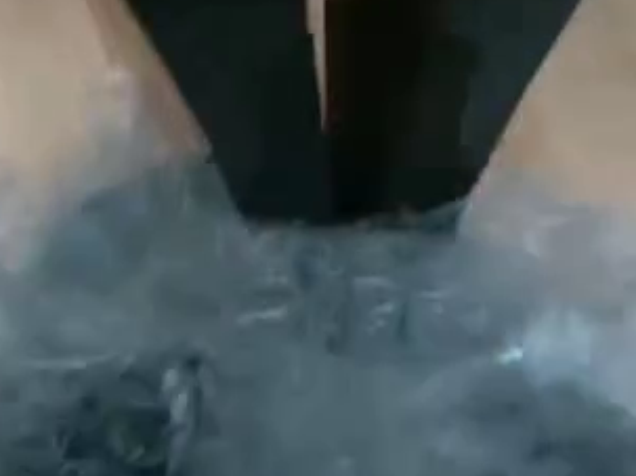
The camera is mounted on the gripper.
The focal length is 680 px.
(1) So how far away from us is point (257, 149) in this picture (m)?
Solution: approx. 0.063 metres
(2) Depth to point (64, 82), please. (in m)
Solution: approx. 0.187 metres
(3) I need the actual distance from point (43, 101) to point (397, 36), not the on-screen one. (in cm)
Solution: approx. 15.4 centimetres
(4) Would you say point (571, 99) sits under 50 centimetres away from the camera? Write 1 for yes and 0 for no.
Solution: 1
